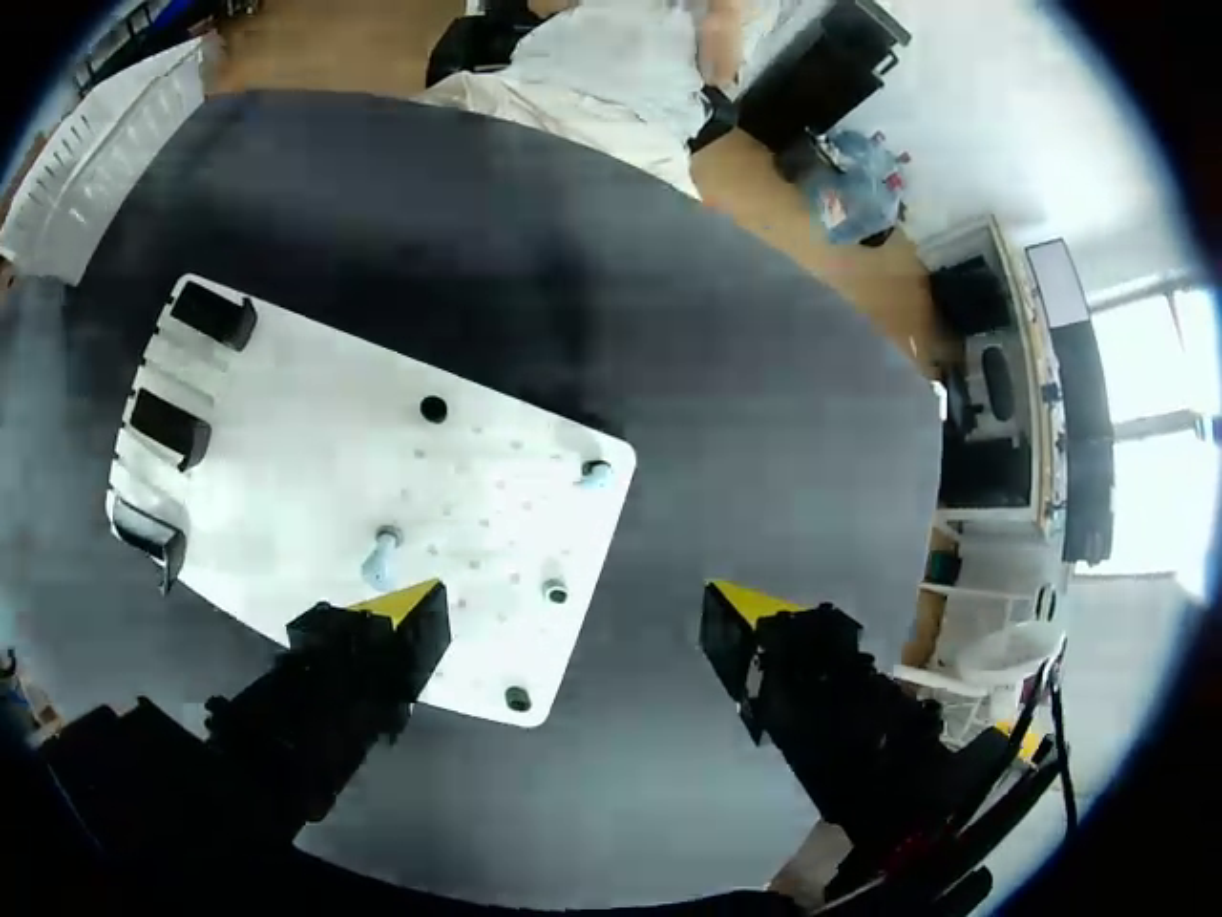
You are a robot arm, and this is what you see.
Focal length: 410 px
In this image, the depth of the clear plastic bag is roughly 114.2 cm.
